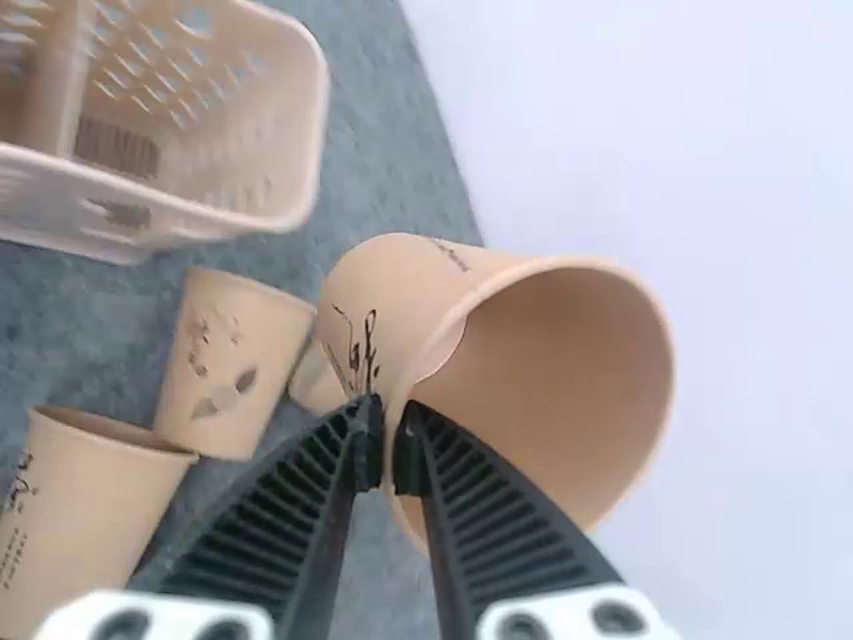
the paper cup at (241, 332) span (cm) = 8.7
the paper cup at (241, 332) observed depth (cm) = 29.8
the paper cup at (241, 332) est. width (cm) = 5.9
